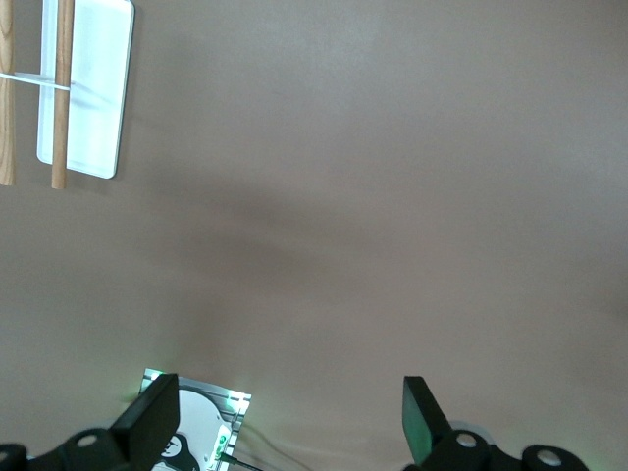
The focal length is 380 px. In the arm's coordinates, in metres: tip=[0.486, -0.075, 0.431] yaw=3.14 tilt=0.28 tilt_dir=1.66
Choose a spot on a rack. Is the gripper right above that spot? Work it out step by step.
Rack: pixel (59, 87)
Going straight down, the gripper lands at: (301, 177)
Error right in the picture ≈ -0.260 m
Error up in the picture ≈ 0.130 m
Picture right, in the arm's axes = (cos(yaw), sin(yaw)) = (cos(3.14), sin(3.14)) = (-1.000, 0.002)
Picture up, in the arm's axes = (-sin(yaw), cos(yaw)) = (-0.002, -1.000)
Move = error right × picture right + error up × picture up = -0.260 × (-1.000, 0.002) + 0.130 × (-0.002, -1.000) = (0.260, -0.131) m
Goal = tip + move = (0.486, -0.075) + (0.260, -0.131) = (0.746, -0.206) m
Distance to move = √(0.260² + (-0.131)²) = 0.291 m
Lined up (within 0.02 m)? 0.291 ≥ 0.02, so no
